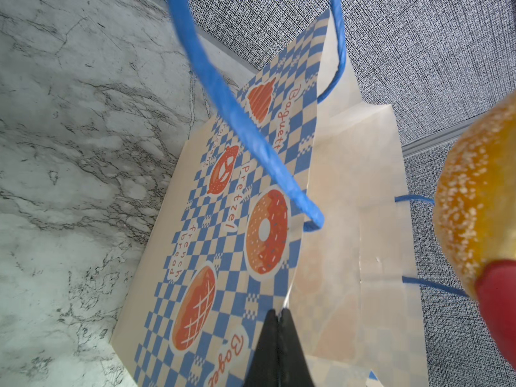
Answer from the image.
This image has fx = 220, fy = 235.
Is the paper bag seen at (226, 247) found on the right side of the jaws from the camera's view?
no
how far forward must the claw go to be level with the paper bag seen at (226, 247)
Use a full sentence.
Ignoring sideways offset, the paper bag seen at (226, 247) is ahead of the fingertips along the gripper's pointing direction by 3.6 centimetres.
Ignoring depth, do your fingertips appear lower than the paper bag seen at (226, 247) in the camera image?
Yes.
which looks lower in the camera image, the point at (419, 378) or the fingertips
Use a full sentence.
The point at (419, 378) is lower in the camera image.
